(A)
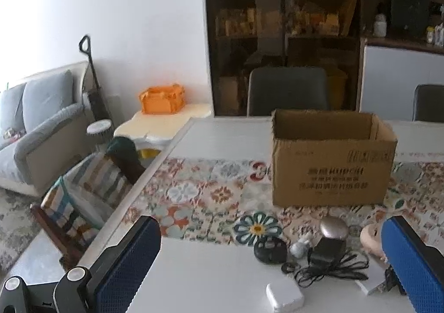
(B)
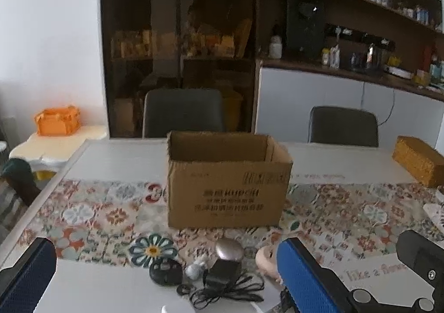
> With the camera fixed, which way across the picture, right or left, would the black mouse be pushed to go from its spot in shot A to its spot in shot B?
left
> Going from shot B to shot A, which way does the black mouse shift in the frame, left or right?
right
